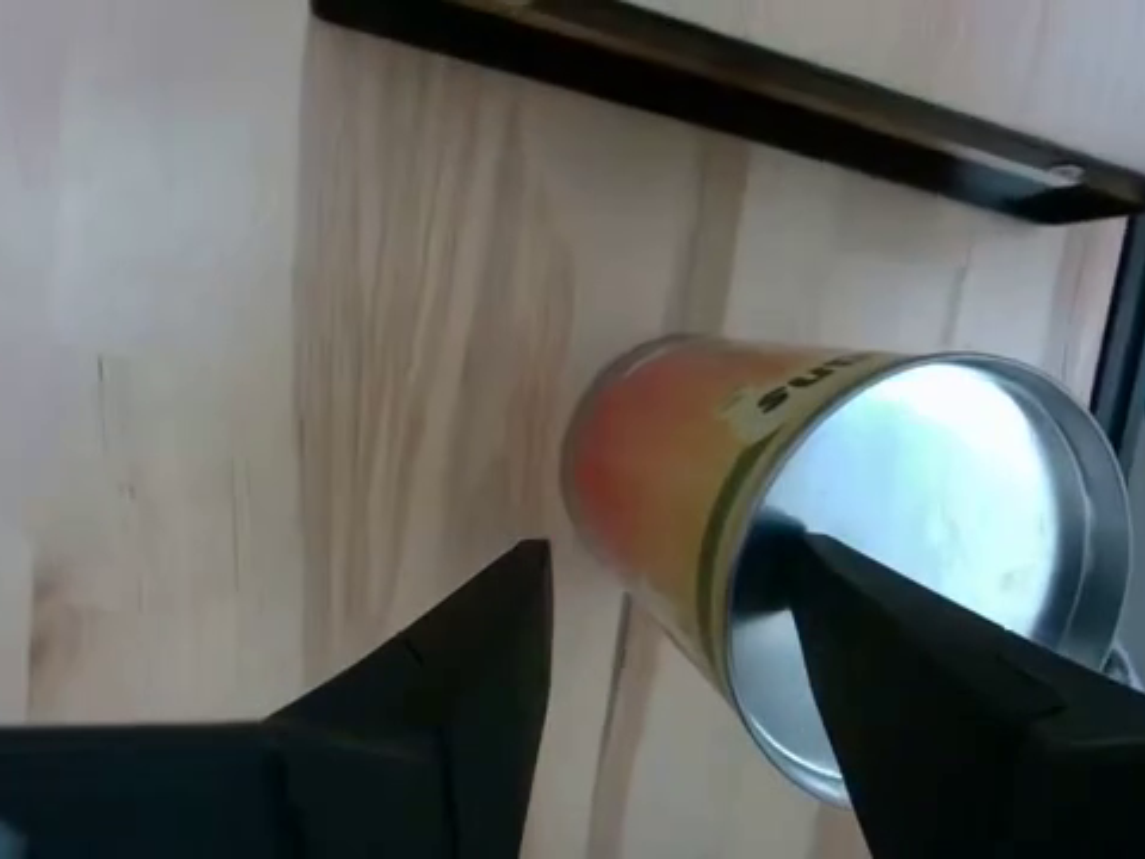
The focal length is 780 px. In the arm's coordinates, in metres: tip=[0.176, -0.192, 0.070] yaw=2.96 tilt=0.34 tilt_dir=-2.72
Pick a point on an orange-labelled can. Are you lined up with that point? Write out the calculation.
Orange-labelled can: at (671, 473)
Spot straight below the gripper: (672, 573)
Error right in the image: about 0.006 m
Error up in the image: about 0.011 m
Image right, in the arm's axes = (cos(yaw), sin(yaw)) = (cos(2.96), sin(2.96)) = (-0.984, 0.181)
Image up, in the arm's axes = (-sin(yaw), cos(yaw)) = (-0.181, -0.984)
Move = error right * image right + error up * image up = 0.006 * (-0.984, 0.181) + 0.011 * (-0.181, -0.984) = (-0.008, -0.010) m
Target = tip + move = (0.176, -0.192) + (-0.008, -0.010) = (0.168, -0.202) m
Distance to move = sqrt((-0.008)^2 + (-0.010)^2) = 0.013 m
Lined up (within 0.02 m)? 0.013 < 0.02, so yes
